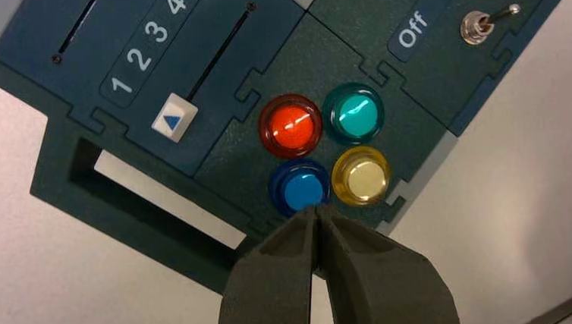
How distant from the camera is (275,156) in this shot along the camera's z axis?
0.552ft

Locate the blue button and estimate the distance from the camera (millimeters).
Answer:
(300,190), 165 millimeters

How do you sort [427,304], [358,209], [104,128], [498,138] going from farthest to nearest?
[498,138], [358,209], [104,128], [427,304]

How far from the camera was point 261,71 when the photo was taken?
16.0cm

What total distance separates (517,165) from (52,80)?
346mm

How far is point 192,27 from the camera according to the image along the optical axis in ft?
0.50

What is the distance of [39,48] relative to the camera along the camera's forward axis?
0.475ft

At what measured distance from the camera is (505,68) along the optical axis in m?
0.18

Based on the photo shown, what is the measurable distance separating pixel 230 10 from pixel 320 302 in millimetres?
244

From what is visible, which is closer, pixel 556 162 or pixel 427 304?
pixel 427 304

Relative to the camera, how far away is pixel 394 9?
0.16 meters

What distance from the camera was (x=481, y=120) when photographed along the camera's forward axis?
0.903 ft

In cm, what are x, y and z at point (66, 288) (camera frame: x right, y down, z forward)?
(-16.9, 9.8, 25.4)

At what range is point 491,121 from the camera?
10.91 inches

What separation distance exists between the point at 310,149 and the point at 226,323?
108 millimetres

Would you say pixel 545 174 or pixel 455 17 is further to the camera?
pixel 545 174

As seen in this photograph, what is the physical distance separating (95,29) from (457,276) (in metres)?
0.34

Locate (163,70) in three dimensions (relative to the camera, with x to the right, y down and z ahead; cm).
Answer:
(-5.7, -4.2, 15.3)
